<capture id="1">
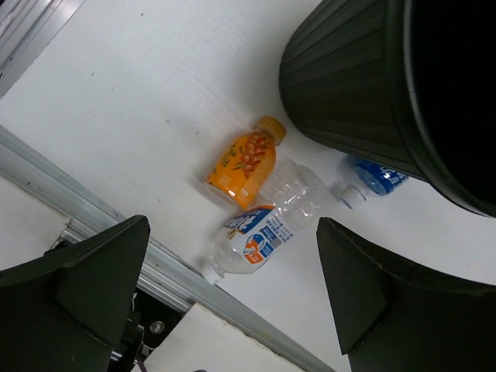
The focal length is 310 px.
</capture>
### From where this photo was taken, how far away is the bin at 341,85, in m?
0.234

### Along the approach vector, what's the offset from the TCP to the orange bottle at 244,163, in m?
0.166

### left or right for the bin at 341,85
right

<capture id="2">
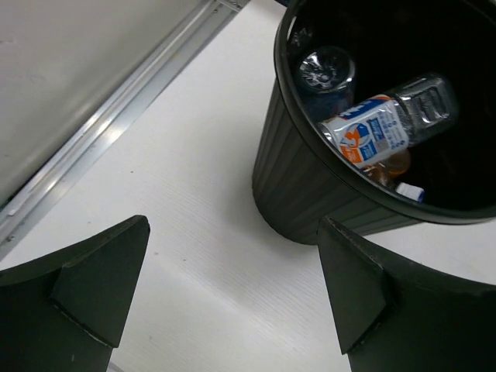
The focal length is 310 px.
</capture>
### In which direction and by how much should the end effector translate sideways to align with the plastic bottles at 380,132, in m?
0.137 to the right

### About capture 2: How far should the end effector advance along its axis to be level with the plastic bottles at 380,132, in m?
0.146

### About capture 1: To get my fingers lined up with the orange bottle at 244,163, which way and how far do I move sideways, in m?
0.007 to the right

